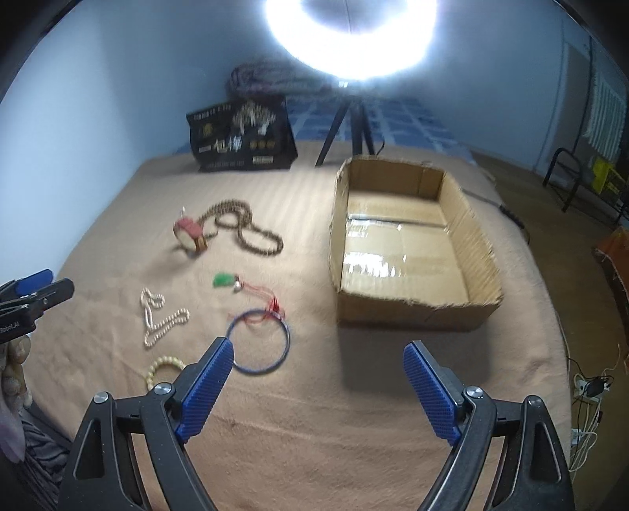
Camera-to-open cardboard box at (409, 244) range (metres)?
0.307

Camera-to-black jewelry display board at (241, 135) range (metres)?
0.436

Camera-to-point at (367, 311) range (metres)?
0.209

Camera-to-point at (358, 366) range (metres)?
0.218

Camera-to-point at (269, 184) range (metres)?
0.433

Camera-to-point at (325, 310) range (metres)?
0.259

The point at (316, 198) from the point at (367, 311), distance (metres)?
0.248

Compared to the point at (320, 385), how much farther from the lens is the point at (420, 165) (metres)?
0.130

